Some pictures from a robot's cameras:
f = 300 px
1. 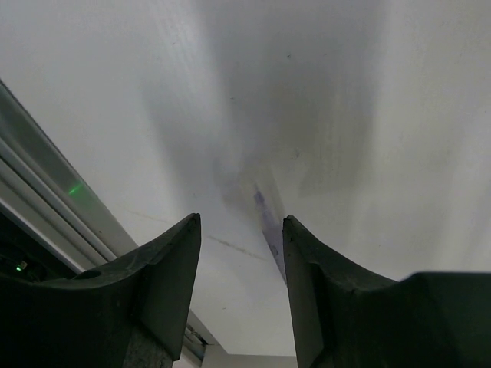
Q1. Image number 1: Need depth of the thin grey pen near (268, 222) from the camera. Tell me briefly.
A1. It's roughly 17.7 cm from the lens.

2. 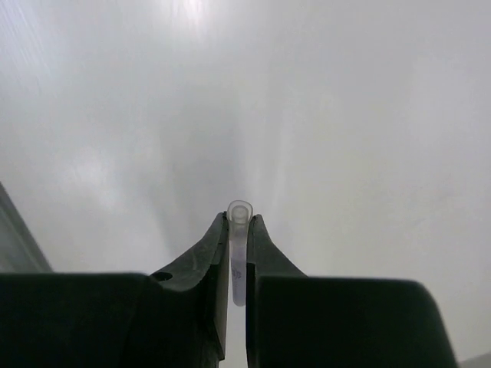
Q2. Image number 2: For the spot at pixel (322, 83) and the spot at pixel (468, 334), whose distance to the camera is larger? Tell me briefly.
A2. The spot at pixel (468, 334) is the more distant one.

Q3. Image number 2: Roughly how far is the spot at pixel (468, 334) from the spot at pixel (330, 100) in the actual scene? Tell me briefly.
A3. Somewhere around 40.6 cm.

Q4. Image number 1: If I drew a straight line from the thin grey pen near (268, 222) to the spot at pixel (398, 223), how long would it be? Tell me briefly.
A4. I get 7.3 cm.

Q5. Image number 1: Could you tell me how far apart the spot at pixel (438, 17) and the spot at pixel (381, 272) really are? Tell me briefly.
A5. About 16.2 cm apart.

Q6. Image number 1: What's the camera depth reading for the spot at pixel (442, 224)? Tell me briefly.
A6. Roughly 16.5 cm from the viewpoint.

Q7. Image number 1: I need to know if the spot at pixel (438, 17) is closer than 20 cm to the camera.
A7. yes

